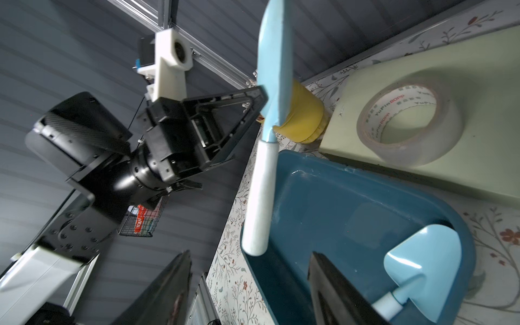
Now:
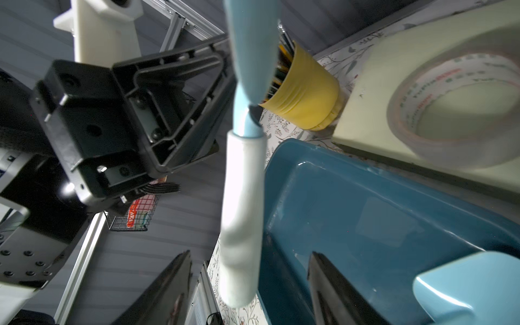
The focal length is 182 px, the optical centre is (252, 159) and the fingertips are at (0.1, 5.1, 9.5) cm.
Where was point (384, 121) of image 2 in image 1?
[355, 133]
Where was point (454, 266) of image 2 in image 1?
[411, 239]
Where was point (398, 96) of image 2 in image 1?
[364, 114]
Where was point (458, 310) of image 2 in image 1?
[415, 274]
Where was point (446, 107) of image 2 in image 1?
[400, 122]
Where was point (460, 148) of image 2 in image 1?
[403, 149]
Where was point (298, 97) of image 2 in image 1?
[291, 116]
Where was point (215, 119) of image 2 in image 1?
[242, 135]
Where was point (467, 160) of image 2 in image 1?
[412, 158]
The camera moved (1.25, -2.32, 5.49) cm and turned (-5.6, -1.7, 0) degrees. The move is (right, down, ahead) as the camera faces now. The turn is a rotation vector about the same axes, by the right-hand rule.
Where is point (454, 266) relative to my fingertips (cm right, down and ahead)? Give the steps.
Same point in image 1: (411, 239)
Lens distortion: small
Without the rotation = (411, 239) rotated by (5.6, 1.7, 0) degrees = (415, 220)
Parallax in y = 220 − 266 = -46 px
Pixels from centre = 220 − 159 = 61 px
Depth = (focal length × move down − pixels from centre × move ahead) ÷ parallax = (182 × (-2.32) − 61 × 5.49) ÷ (-46) = (-422.24 − 334.89) ÷ (-46) = -757.13 ÷ (-46) = 16.5 cm
Right of the camera ≈ 18.4 cm
Down from the camera ≈ 9.0 cm
From the fingertips = (right, down, depth) − fingertips = (18.4, 9.0, 16.5) − (0.1, 5.1, 9.5) = (18.3, 3.9, 7.0) cm
Between the fingers? no
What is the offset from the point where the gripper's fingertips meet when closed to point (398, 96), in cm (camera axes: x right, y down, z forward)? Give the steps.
Same point in image 1: (364, 114)
Lens distortion: small
Without the rotation = (364, 114) rotated by (5.6, 1.7, 0) degrees = (375, 94)
Parallax in x = 375 − 398 = -23 px
Pixels from centre = 375 − 252 = 123 px
Depth = (focal length × move right − pixels from centre × move ahead) ÷ parallax = (182 × 1.25 − 123 × 5.49) ÷ (-23) = (227.5 − 675.27) ÷ (-23) = -447.77 ÷ (-23) = 19.5 cm
Right of the camera ≈ 15.8 cm
Down from the camera ≈ -6.2 cm
From the fingertips = (right, down, depth) − fingertips = (15.8, -6.2, 19.5) − (0.1, 5.1, 9.5) = (15.7, -11.3, 10.0) cm
Between the fingers? no
